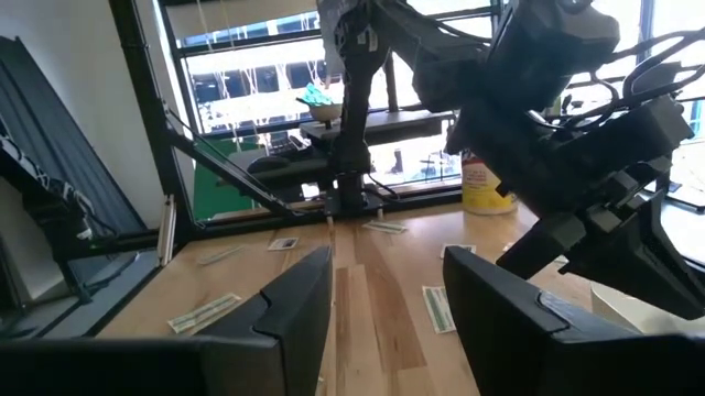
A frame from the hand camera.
Operator: Give me the depth of pixel column 164, row 295. Reply in plain English.
Robot: The depth is 21.4 in.
Operator: Who's closer to the camera, pixel column 98, row 298 or pixel column 464, row 139? Reply in plain English.
Robot: The closer one is pixel column 464, row 139.
Operator: How far away does pixel column 78, row 296 sit from the point where this was shot? Reply in plain English.
Robot: Approximately 96.6 in.
